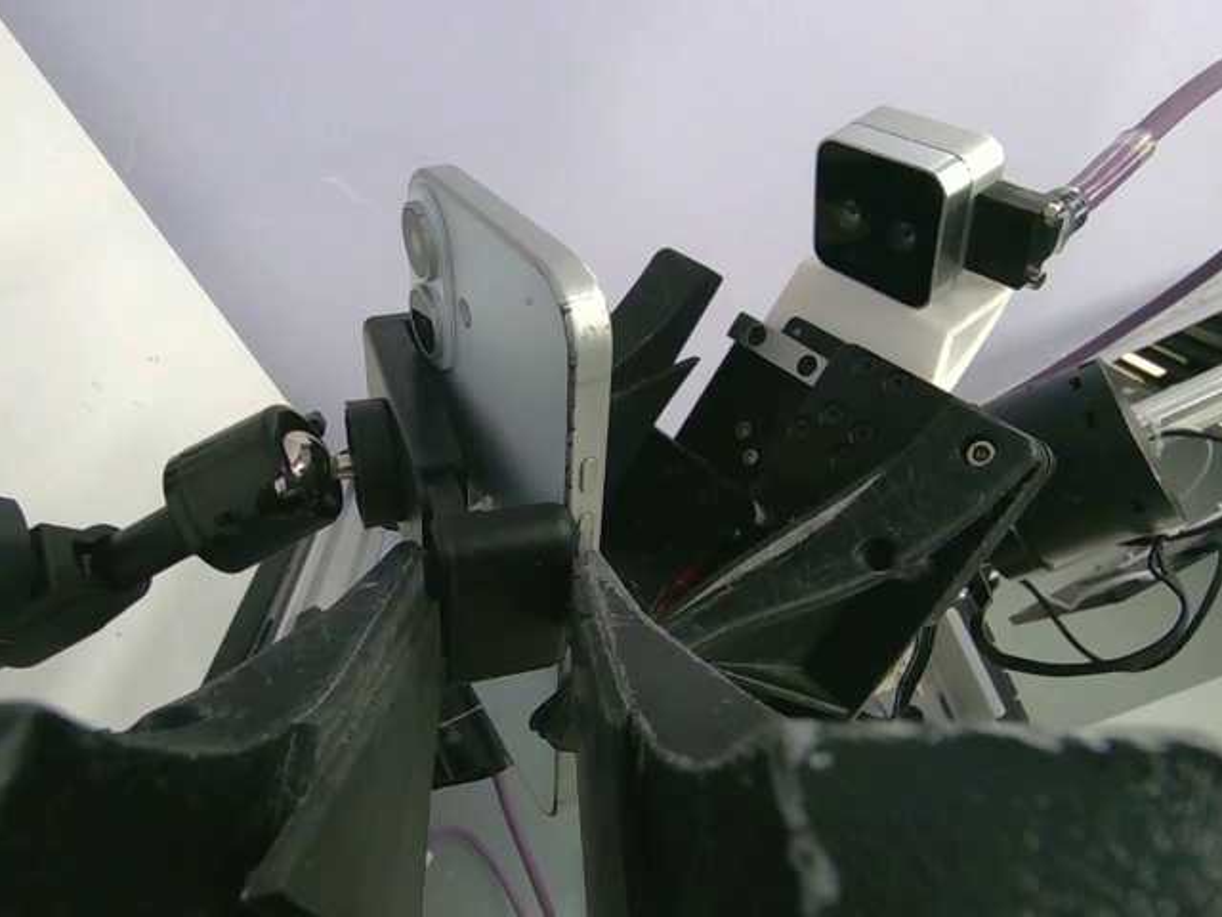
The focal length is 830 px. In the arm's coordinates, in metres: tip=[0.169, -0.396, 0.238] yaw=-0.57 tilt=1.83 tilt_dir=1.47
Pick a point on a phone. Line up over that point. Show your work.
Phone: pixel (510, 314)
Where the gripper would land: (504, 559)
Error right in the picture ≈ -0.036 m
Error up in the picture ≈ 0.013 m
Picture right, in the arm's axes = (cos(yaw), sin(yaw)) = (cos(-0.57), sin(-0.57)) = (0.842, -0.540)
Picture up, in the arm's axes = (-sin(yaw), cos(yaw)) = (0.540, 0.842)
Move = error right × picture right + error up × picture up = -0.036 × (0.842, -0.540) + 0.013 × (0.540, 0.842) = (-0.023, 0.030) m
Target = tip + move = (0.169, -0.396) + (-0.023, 0.030) = (0.146, -0.366) m
Distance to move = √((-0.023)² + 0.030²) = 0.038 m
Lined up before moving (within 0.02 m)? 0.038 ≥ 0.02, so no
